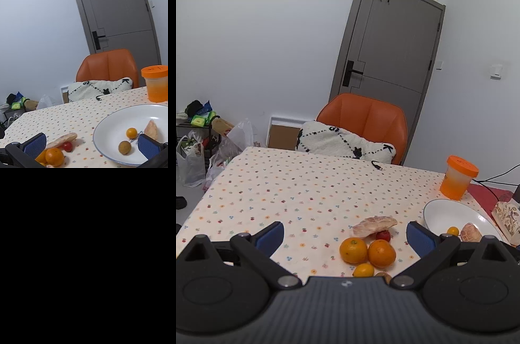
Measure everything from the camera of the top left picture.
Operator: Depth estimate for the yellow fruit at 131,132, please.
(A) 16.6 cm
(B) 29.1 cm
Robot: B
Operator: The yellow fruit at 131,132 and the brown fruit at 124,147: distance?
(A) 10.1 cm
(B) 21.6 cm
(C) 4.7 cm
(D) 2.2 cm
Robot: C
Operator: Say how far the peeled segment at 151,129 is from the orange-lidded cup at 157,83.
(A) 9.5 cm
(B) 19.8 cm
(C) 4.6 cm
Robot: B
